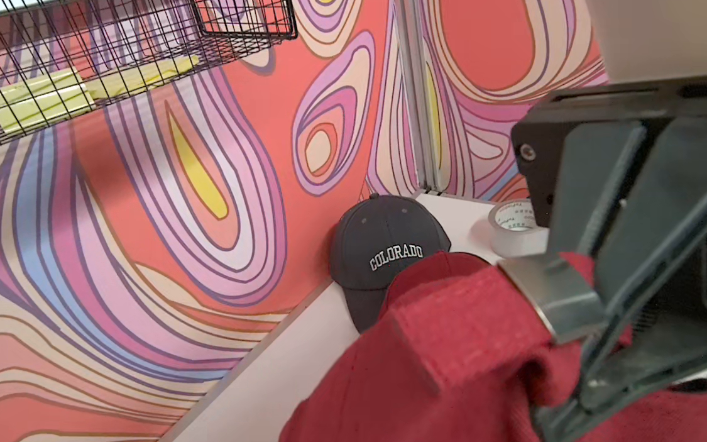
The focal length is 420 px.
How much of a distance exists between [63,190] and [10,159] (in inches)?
1.91

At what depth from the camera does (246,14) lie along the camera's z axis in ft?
1.847

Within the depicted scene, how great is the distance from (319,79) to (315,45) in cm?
4.6

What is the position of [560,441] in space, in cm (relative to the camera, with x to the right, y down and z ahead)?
(4.8, 4.8, 9.3)

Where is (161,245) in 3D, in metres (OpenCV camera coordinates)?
(-0.232, 0.029, 0.524)

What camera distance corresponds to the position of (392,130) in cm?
83.8

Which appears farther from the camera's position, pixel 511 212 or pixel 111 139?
pixel 511 212

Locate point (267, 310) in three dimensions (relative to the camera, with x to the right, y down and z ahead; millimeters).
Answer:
(-132, 132, 657)

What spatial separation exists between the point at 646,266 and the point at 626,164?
0.101 feet

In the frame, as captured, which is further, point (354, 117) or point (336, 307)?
point (354, 117)

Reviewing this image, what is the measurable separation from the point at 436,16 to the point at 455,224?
0.348 meters

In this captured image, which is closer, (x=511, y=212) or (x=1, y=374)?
(x=1, y=374)

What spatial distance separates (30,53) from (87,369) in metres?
0.304

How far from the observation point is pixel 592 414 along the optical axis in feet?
0.321

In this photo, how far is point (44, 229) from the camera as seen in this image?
1.425ft

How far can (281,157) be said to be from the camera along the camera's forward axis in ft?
2.115

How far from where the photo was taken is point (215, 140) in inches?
22.11

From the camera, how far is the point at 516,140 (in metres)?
0.148

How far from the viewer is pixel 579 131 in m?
0.122

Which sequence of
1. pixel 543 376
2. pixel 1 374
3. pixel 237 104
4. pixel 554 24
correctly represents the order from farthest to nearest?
pixel 554 24 → pixel 237 104 → pixel 1 374 → pixel 543 376

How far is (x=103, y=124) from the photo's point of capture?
0.464m

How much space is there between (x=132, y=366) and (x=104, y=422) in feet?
0.211

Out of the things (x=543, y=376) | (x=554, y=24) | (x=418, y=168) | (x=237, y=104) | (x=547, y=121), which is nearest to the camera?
(x=543, y=376)
